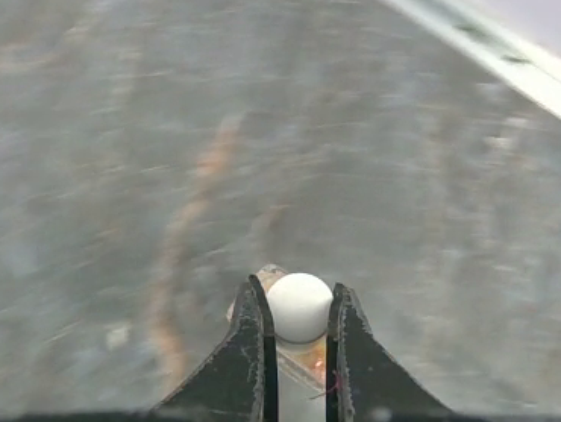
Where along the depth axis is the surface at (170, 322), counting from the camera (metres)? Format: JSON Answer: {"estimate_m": 0.233}
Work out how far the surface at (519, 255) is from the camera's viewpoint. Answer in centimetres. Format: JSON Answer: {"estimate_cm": 24.0}
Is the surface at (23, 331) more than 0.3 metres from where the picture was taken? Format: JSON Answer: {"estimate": false}
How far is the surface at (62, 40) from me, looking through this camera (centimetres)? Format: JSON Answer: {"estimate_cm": 26.3}
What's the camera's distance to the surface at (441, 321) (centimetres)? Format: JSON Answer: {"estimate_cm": 23.4}
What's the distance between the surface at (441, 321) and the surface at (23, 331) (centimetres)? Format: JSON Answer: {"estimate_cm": 16.3}
